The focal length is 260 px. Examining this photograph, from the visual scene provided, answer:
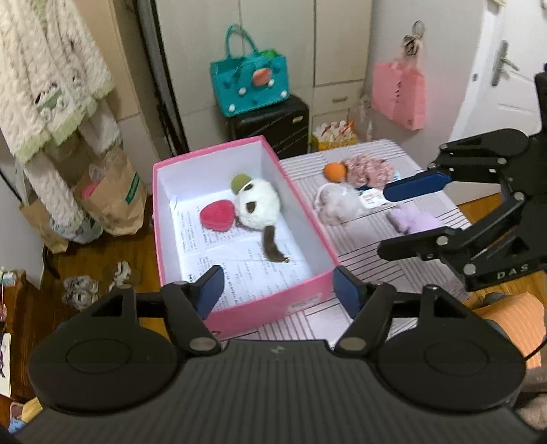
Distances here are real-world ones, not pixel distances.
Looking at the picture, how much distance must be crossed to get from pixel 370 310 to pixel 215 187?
0.44 meters

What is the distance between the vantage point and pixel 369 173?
0.46m

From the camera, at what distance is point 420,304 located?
0.08 metres

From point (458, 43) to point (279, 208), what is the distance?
3.101 ft

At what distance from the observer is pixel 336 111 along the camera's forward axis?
1.38m

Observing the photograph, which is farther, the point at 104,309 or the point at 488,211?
the point at 488,211

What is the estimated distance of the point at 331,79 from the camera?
47.44 inches

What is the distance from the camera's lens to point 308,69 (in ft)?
3.67

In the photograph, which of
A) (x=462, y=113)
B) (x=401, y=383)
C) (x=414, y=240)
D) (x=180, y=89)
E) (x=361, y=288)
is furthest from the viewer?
(x=180, y=89)

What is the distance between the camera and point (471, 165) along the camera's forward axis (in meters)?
0.15

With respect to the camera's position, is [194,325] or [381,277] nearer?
[194,325]

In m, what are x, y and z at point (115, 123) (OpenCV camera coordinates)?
(-0.765, -0.417, 0.990)

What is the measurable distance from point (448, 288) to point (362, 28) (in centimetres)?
127.2

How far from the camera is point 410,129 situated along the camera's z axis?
3.244 feet

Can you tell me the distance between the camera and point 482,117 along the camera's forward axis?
0.79 meters

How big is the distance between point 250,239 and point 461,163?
34.1 centimetres

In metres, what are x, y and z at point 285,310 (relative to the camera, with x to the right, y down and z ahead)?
(0.012, 0.128, 0.311)
